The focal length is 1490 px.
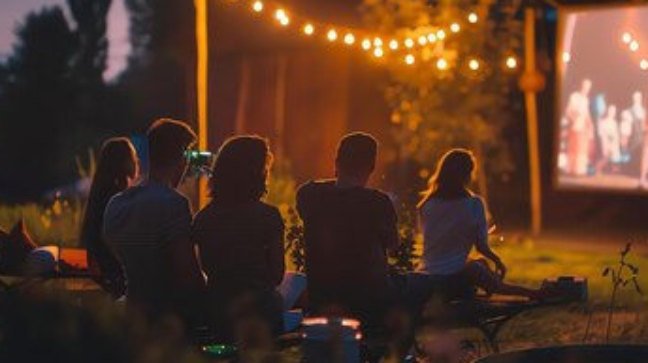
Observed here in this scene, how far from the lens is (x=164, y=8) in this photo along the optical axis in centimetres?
4705

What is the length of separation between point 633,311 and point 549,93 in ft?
45.7

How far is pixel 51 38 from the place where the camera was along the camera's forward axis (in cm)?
3173

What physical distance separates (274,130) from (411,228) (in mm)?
16056

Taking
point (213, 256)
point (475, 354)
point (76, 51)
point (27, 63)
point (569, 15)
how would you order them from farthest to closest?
point (76, 51), point (27, 63), point (569, 15), point (475, 354), point (213, 256)

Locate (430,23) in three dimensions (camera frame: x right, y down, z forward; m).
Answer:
(1.42, -2.11, 19.84)

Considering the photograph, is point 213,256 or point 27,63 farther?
point 27,63

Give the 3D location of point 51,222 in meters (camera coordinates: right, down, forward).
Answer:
(-2.58, 0.39, 14.30)

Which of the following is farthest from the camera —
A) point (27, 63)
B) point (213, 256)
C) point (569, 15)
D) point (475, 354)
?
point (27, 63)

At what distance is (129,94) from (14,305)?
34115 mm

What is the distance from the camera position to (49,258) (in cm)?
881

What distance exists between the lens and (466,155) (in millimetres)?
8256

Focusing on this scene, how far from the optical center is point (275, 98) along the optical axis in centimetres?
2586

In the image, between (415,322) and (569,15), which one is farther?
(569,15)

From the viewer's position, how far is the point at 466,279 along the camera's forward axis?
27.3ft

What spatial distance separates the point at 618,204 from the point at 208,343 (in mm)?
15171

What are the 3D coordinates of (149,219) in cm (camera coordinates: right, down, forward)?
(-78, 17, 675)

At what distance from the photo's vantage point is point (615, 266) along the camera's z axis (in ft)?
46.1

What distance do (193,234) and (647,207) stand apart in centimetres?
1492

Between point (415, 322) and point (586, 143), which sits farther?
point (586, 143)

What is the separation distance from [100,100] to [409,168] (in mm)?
14746

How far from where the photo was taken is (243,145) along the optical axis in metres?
6.70

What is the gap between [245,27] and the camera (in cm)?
2647
